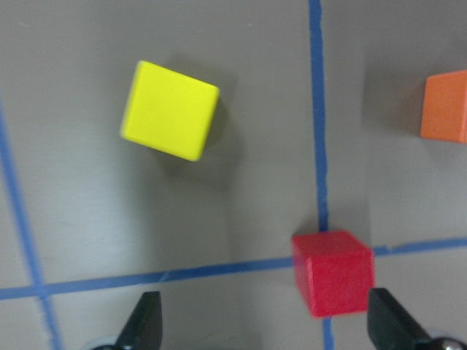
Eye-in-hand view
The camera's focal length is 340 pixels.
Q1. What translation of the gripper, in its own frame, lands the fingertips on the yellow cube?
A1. To get to the yellow cube: 1.9 inches left, 3.7 inches up and 1.6 inches forward.

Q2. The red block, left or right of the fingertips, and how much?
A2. Should be 1.9 inches right.

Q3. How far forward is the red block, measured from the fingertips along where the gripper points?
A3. The red block: 2.2 inches.

